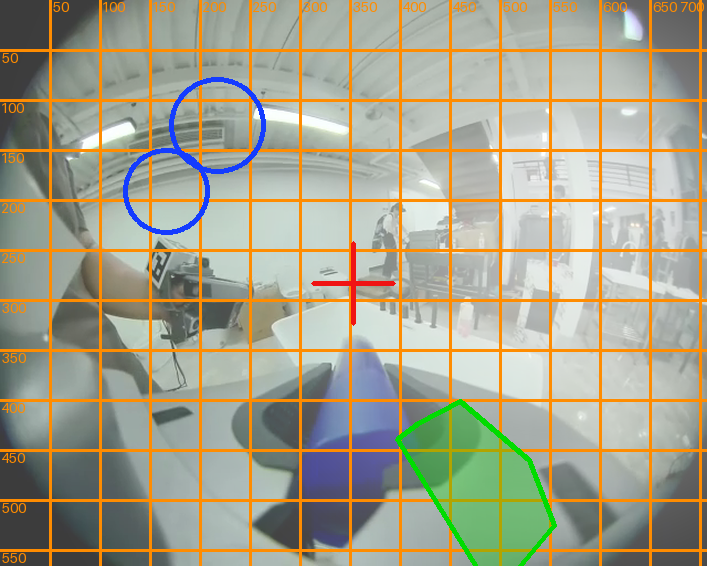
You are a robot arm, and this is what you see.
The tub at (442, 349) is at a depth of 81 centimetres.
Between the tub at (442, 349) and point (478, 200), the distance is 364 centimetres.
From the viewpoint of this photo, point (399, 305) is 260 centimetres away.
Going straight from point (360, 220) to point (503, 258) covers 282 centimetres.
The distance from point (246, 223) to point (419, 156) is 326 centimetres.
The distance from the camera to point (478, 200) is 288 centimetres.
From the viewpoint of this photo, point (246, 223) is 229 centimetres away.
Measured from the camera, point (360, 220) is 361 centimetres away.
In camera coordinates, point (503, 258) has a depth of 176 centimetres.
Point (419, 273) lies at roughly 278 centimetres from the camera.
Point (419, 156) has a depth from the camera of 258 centimetres.
